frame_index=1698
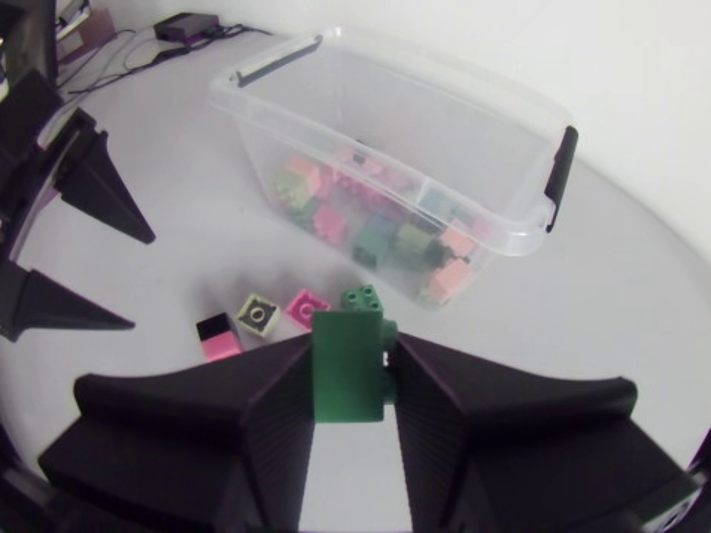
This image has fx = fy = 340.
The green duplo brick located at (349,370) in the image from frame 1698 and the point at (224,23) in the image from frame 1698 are 1.10 meters apart.
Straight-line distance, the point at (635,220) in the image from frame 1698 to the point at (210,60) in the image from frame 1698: 0.93 meters.
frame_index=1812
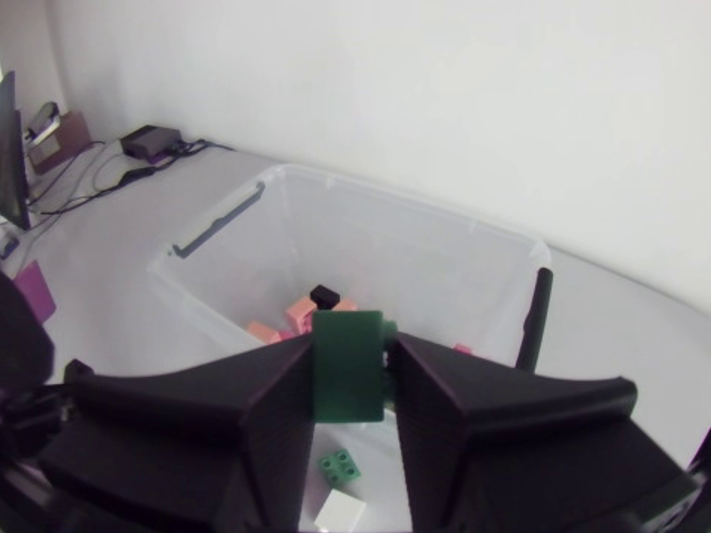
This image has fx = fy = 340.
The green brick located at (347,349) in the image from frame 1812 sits 0.09 meters from the camera.
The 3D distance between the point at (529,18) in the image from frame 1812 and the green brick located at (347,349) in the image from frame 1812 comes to 0.47 meters.
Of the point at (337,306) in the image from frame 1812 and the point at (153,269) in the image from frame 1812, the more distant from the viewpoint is the point at (337,306) in the image from frame 1812.
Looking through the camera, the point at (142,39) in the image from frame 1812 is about 0.72 meters away.
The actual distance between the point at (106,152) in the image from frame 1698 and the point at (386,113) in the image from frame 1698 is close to 0.30 meters.
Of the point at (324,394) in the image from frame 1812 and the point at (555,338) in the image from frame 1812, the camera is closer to the point at (324,394) in the image from frame 1812.
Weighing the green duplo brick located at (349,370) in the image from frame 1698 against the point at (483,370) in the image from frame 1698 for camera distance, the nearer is the point at (483,370) in the image from frame 1698.
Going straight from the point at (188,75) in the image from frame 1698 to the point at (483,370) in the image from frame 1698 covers 0.80 meters.
